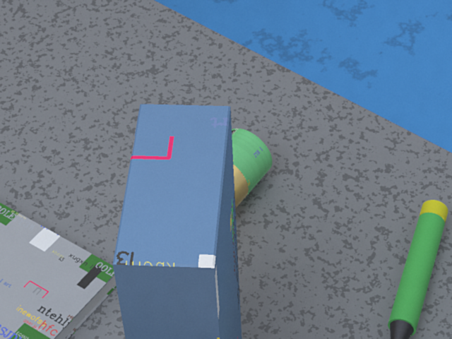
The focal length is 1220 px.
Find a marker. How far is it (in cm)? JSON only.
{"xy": [417, 270], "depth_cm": 65.6}
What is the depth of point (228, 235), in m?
0.524
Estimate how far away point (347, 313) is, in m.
0.657
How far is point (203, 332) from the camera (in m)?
0.489
